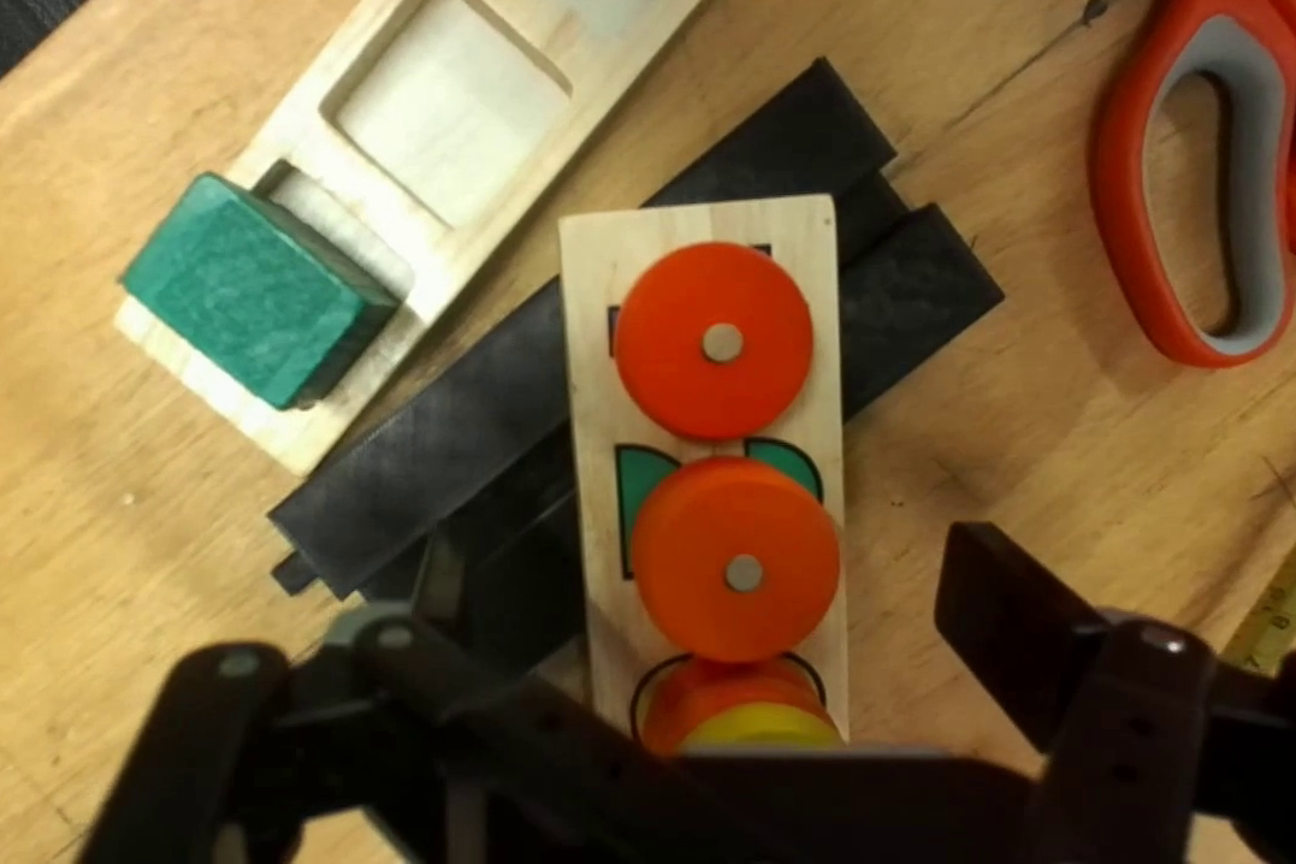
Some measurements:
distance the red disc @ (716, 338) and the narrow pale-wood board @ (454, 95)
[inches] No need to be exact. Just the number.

3

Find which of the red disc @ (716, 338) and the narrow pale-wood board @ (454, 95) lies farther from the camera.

narrow pale-wood board

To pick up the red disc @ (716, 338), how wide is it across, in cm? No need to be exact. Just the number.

4

